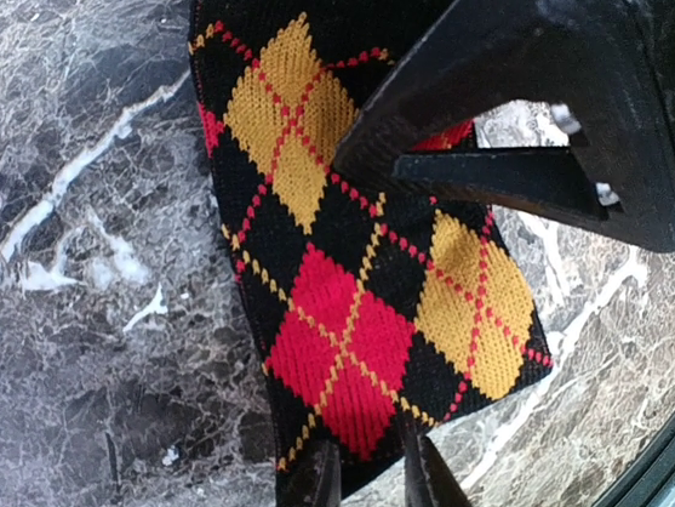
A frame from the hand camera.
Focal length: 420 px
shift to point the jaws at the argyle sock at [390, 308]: right by 1 centimetre, up by 2 centimetres
